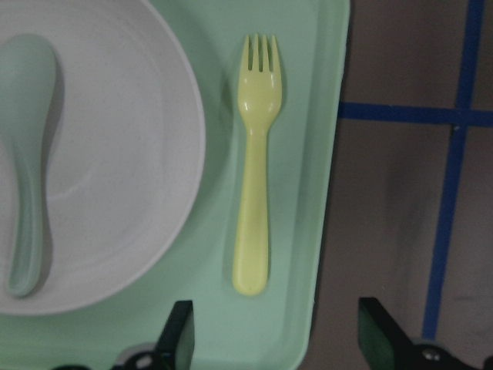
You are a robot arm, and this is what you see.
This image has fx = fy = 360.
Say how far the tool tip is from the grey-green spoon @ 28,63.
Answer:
Around 21.9cm.
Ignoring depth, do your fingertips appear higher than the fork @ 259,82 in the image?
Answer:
No.
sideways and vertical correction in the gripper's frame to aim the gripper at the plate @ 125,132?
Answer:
9.6cm left, 8.5cm up.
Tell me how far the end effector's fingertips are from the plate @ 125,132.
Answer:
Around 15.8cm.
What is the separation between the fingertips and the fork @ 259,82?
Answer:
Around 14.5cm.
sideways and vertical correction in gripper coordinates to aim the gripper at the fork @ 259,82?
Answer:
0.6cm left, 11.7cm up.
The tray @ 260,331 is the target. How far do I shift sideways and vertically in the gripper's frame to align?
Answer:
0.4cm left, 6.0cm down.
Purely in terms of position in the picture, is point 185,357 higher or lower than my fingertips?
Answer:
Lower.
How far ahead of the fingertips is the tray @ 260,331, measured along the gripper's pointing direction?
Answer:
Around 9.7cm.
